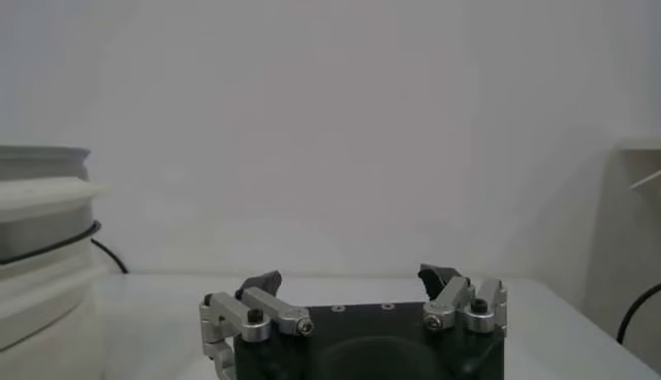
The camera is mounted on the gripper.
Estimate the true distance between point (248,211) and point (114,298).
A) 7.8 centimeters
B) 13.7 centimeters
C) 24.0 centimeters
C
Depth of point (35,63) from the viewer?
A) 29.2 centimeters
B) 58.0 centimeters
B
depth of point (328,67)
A) 79.4 centimeters
B) 52.8 centimeters
C) 35.1 centimeters
B
Compute the norm of the vector from point (302,197) to point (35,63).
A) 51.5 centimeters
B) 27.0 centimeters
A
What's the camera depth reading for point (248,211)?
A) 82.9 centimeters
B) 58.9 centimeters
B
i need the depth for point (66,338)
A) 13.7 centimeters
B) 27.7 centimeters
C) 9.6 centimeters
D) 19.4 centimeters
B
